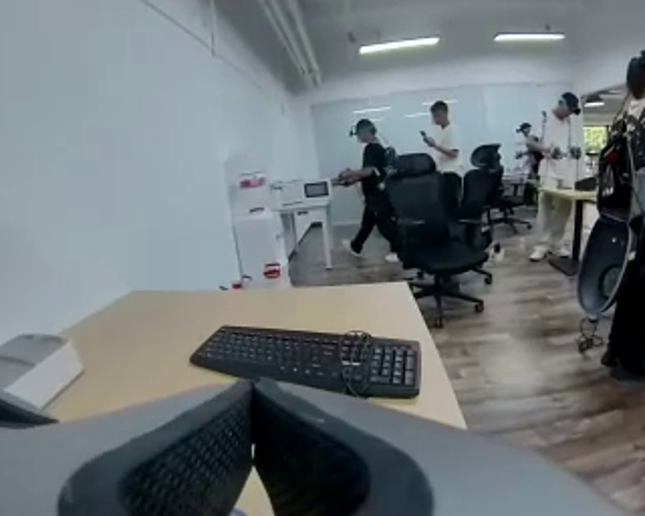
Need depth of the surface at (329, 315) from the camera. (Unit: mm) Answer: Around 757 millimetres.
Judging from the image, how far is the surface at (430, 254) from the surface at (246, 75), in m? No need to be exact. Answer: Just about 2.28 metres.
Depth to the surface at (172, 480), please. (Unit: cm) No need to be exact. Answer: 7 centimetres.
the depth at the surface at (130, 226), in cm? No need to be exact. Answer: The surface at (130, 226) sits about 104 centimetres away.
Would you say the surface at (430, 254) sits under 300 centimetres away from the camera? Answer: Yes
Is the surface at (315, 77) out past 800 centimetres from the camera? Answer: No
